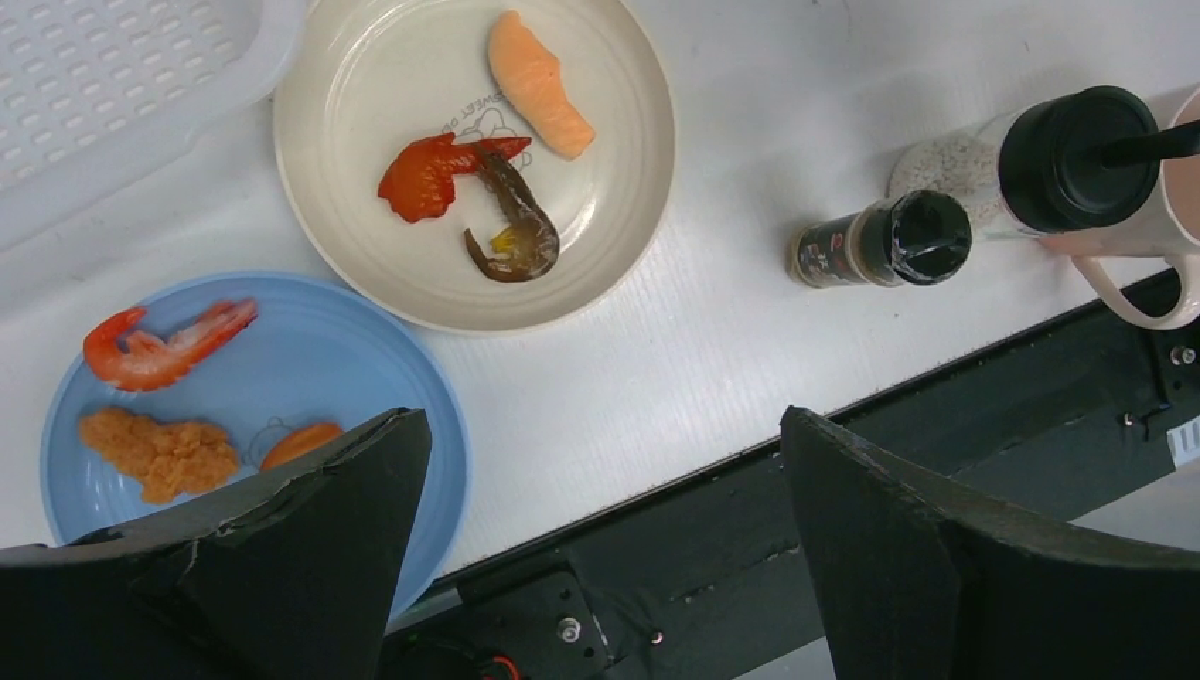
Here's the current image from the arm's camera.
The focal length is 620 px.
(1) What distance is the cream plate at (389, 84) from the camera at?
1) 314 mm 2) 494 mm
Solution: 1)
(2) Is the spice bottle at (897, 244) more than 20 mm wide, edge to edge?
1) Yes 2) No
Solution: 1)
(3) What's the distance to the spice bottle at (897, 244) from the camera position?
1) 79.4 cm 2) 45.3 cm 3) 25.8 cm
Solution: 3)
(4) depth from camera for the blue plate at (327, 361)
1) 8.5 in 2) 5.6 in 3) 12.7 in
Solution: 3)
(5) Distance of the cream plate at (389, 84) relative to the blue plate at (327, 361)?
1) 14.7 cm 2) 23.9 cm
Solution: 1)
